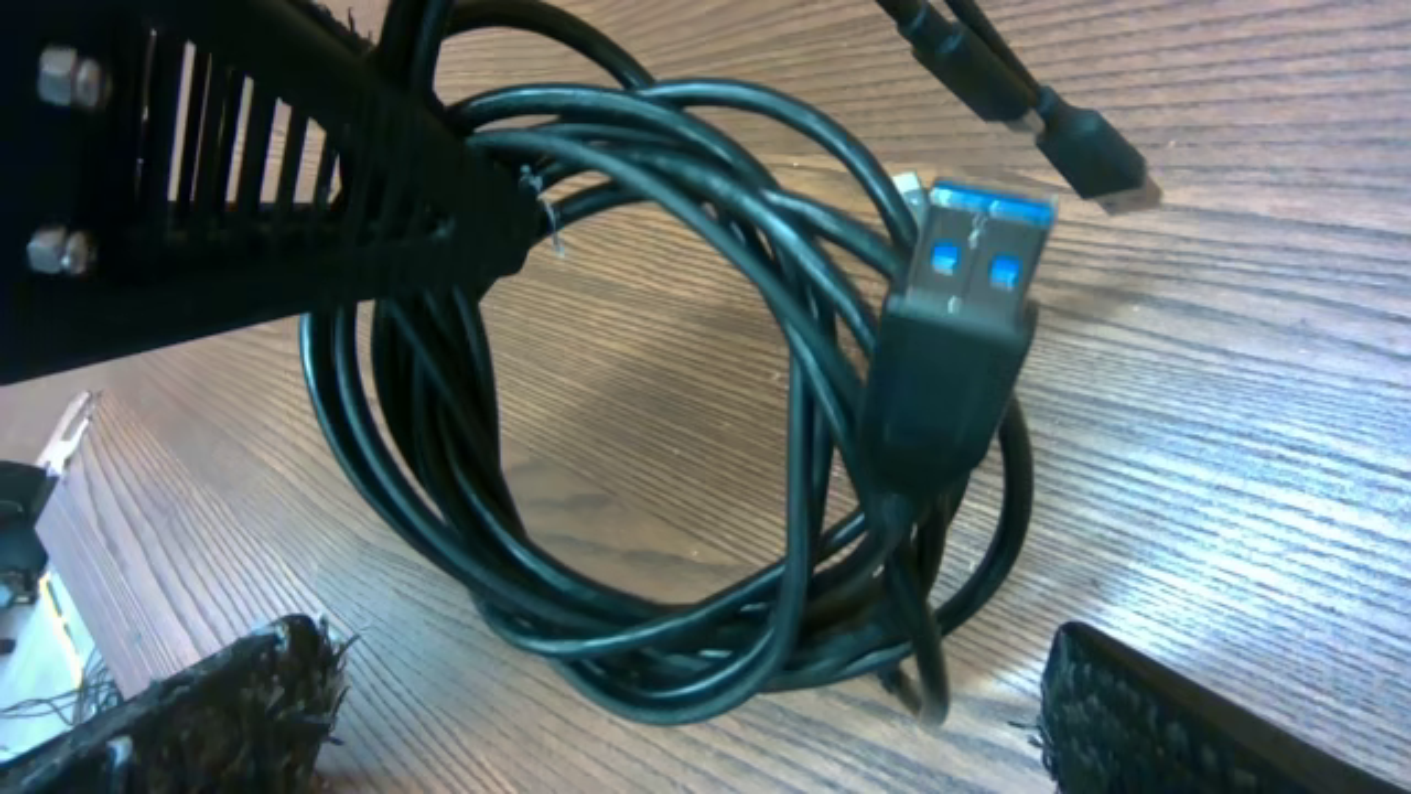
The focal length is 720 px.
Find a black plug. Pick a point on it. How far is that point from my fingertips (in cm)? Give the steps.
Where the fingertips would meet: at (698, 656), depth ~ 9.5 cm
Black plug: at (957, 309), depth ~ 7.7 cm
Ahead = object depth - fingertip depth = 7.7 - 9.5 = -1.8 cm
Right of the fingertips ~ 2.8 cm
Down from the fingertips ~ -4.4 cm
Distance = sqrt(ahead**2 + right**2 + down**2) = sqrt((-1.8)**2 + 2.8**2 + (-4.4)**2) = 5.5 cm
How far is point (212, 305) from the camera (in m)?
0.099
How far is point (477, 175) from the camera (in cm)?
11.2
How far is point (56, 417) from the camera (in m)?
0.676
